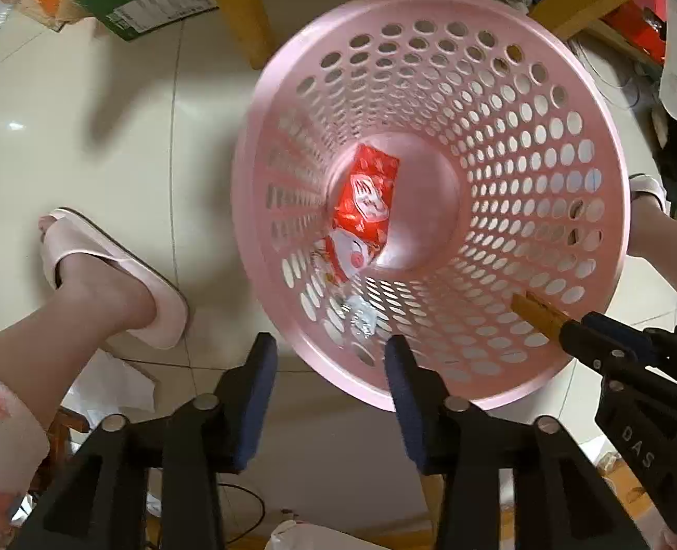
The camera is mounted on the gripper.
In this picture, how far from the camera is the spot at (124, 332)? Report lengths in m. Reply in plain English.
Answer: The depth is 0.363 m.
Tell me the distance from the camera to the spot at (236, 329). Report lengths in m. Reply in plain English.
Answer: Depth: 0.372 m.
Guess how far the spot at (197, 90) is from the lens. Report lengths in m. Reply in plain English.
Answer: 0.312 m, roughly.
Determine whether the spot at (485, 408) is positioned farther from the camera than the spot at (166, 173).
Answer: No
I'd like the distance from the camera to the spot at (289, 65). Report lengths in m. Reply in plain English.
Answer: Roughly 0.121 m from the viewpoint.
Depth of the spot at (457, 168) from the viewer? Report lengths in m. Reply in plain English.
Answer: It's about 0.331 m away.
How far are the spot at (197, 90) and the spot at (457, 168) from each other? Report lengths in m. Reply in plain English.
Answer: Looks like 0.322 m.
